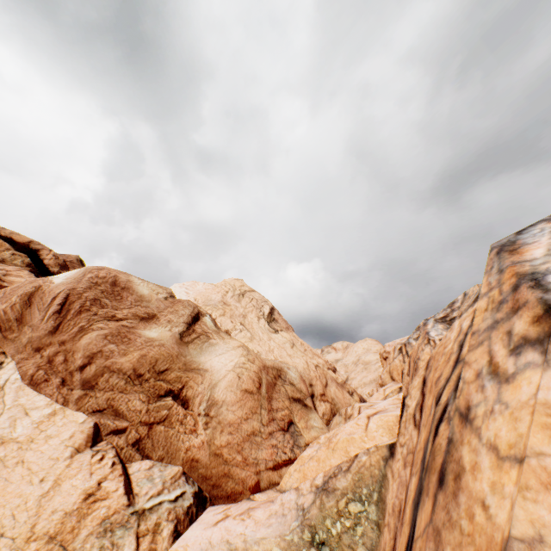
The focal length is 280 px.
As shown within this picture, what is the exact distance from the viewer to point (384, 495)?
290 inches

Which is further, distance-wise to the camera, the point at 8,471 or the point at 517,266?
the point at 8,471

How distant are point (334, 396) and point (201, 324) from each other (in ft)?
37.2

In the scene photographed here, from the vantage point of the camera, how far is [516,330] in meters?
2.96

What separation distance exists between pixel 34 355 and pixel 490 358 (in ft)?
56.4

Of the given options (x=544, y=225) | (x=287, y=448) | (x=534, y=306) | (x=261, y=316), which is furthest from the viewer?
(x=261, y=316)

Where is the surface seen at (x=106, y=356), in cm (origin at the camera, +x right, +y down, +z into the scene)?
(-825, 397, 1343)

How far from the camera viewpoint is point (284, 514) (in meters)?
9.31

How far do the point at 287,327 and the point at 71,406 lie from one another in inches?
675

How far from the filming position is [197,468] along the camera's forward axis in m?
12.2

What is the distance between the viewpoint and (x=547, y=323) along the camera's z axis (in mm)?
2561

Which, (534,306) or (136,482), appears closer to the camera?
(534,306)

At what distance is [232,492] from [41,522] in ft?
22.7

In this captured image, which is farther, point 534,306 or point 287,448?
point 287,448

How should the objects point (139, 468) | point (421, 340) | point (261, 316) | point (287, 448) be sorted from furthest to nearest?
point (421, 340)
point (261, 316)
point (287, 448)
point (139, 468)

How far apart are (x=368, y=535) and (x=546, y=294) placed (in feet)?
26.0

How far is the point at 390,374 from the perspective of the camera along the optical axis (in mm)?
44344

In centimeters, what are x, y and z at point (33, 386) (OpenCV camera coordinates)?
(-1098, 501, 1248)

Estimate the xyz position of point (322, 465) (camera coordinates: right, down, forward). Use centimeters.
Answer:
(209, 844, 1225)

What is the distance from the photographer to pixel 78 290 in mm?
15203

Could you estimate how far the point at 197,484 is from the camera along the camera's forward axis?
39.7 feet

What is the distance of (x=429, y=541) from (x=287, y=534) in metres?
7.68

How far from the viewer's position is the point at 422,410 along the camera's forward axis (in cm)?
667
